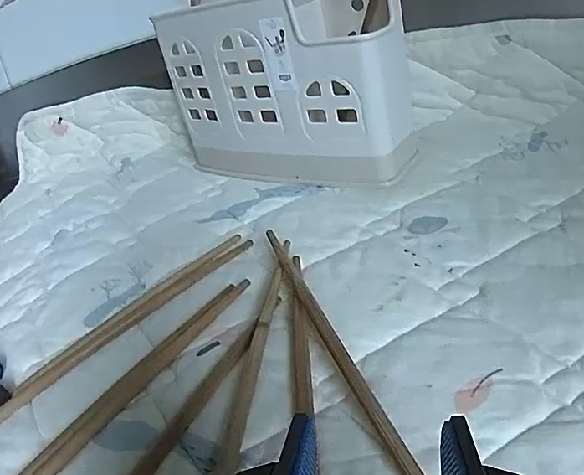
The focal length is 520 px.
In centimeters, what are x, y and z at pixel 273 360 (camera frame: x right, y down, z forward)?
(-0.9, 5.7, 23.8)

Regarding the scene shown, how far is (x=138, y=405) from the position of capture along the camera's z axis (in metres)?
0.236

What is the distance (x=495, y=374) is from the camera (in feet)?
0.646

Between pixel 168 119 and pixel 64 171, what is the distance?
151 mm

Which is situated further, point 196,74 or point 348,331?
point 196,74

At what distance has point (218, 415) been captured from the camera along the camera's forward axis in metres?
0.218

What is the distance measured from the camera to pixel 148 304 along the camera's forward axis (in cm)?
30.1

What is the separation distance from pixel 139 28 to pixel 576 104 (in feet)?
1.415

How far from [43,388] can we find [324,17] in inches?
12.05

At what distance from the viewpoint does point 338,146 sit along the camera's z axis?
34.8cm

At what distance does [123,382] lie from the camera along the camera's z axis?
25.0cm

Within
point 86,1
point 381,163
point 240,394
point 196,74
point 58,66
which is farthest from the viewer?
point 58,66

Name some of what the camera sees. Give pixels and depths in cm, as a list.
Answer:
- utensil holder (291, 100): 34.3 cm
- fanned chopsticks (241, 385): 22.8 cm

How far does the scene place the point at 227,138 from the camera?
403 millimetres

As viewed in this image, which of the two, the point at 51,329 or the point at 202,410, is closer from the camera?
the point at 202,410

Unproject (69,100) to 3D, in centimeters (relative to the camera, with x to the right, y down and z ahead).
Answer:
(-26.6, -16.5, 55.9)

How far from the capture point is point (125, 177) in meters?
0.483

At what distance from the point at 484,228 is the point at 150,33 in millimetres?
404
